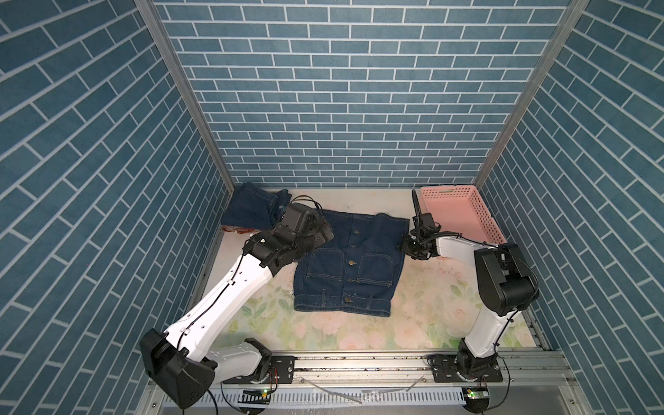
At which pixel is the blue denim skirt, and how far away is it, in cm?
(250, 206), 106.0 cm
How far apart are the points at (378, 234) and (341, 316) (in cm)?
35.4
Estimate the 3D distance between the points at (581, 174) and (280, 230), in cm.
83.6
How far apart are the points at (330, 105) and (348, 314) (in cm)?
75.4
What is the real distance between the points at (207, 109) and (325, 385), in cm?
102.9
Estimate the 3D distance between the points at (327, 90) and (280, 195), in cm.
48.2
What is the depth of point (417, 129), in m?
1.030
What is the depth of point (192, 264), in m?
0.947
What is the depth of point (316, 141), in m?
1.076
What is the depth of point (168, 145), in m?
0.822
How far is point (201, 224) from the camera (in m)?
1.006
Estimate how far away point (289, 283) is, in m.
0.929
